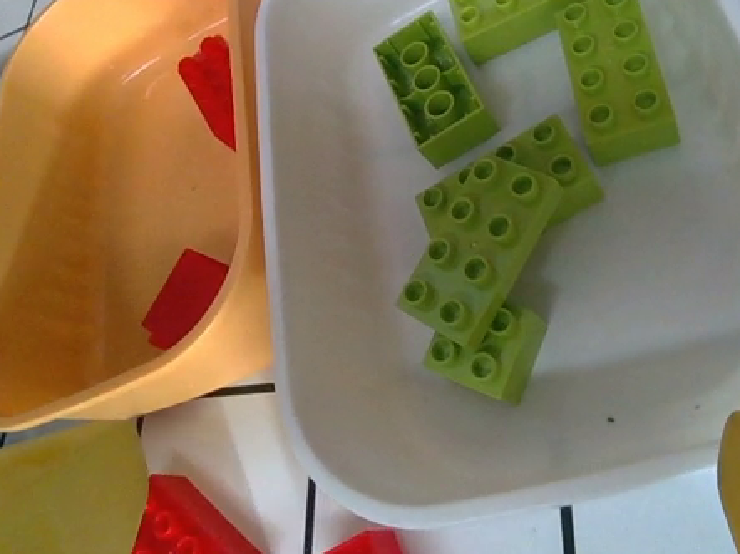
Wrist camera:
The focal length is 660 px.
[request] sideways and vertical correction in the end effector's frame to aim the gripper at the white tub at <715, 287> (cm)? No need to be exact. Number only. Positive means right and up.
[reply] [+10, -5]
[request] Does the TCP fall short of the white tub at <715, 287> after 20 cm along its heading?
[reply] no
